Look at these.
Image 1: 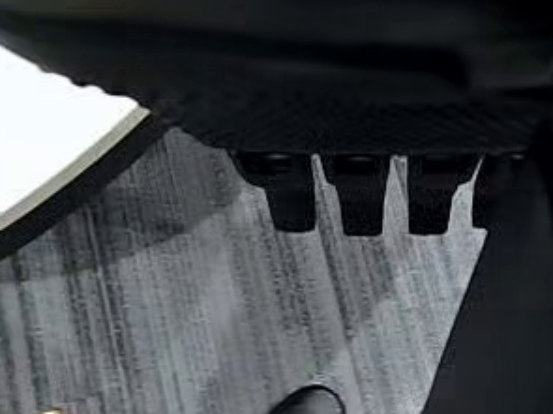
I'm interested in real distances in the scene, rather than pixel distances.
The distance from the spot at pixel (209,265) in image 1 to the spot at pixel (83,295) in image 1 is 0.140 meters.
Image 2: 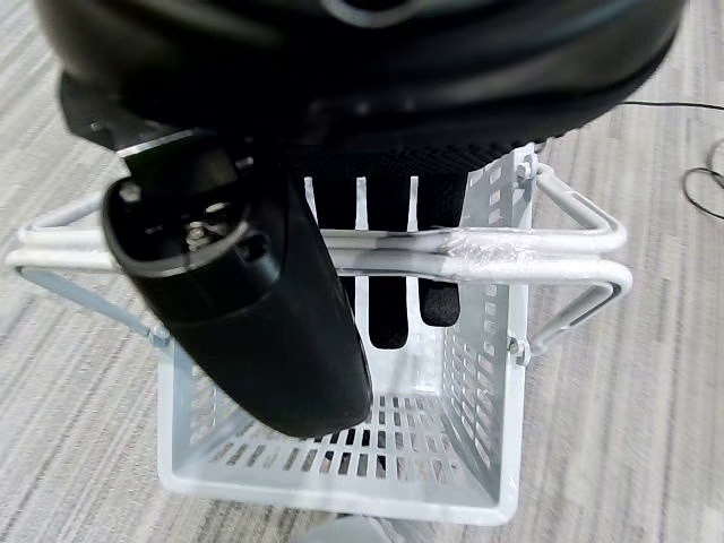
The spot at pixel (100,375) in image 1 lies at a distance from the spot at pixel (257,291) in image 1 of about 0.190 meters.
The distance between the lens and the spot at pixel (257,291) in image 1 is 0.644 meters.
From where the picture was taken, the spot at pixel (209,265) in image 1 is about 0.663 meters away.
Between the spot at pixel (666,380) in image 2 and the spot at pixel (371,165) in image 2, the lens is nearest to the spot at pixel (371,165) in image 2.
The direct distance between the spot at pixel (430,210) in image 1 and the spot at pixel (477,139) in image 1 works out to 0.083 meters.
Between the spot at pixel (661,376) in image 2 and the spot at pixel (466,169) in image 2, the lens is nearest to the spot at pixel (466,169) in image 2.
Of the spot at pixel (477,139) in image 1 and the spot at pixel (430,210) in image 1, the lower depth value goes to the spot at pixel (477,139) in image 1.
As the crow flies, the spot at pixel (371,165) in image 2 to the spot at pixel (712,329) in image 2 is 0.914 meters.
